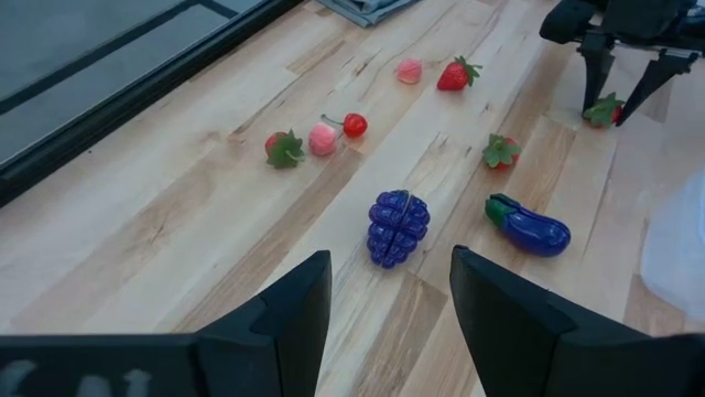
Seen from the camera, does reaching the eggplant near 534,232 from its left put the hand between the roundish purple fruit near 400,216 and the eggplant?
Yes.
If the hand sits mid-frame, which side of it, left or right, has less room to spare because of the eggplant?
Right.
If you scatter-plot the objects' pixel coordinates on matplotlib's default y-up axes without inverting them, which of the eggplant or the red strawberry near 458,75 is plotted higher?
The eggplant.
